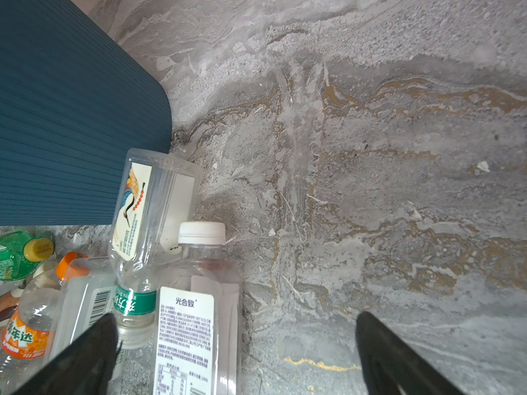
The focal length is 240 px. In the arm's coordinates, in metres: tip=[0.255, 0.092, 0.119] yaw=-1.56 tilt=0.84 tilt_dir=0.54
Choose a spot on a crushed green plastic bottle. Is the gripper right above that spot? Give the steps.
Crushed green plastic bottle: pixel (5, 258)
Going straight down, the gripper lands at: (301, 288)
Offset right in the image ≈ -0.425 m
Offset up in the image ≈ 0.019 m
Image right, in the arm's axes = (cos(yaw), sin(yaw)) = (cos(-1.56), sin(-1.56)) = (0.011, -1.000)
Image up, in the arm's axes = (-sin(yaw), cos(yaw)) = (1.000, 0.011)
Move = offset right * image right + offset up * image up = -0.425 * (0.011, -1.000) + 0.019 * (1.000, 0.011) = (0.014, 0.425) m
Target = tip + move = (0.255, 0.092) + (0.014, 0.425) = (0.269, 0.517) m
Length of the move = sqrt(0.014^2 + 0.425^2) = 0.425 m
Lined up (within 0.02 m)? 0.425 >= 0.02, so no
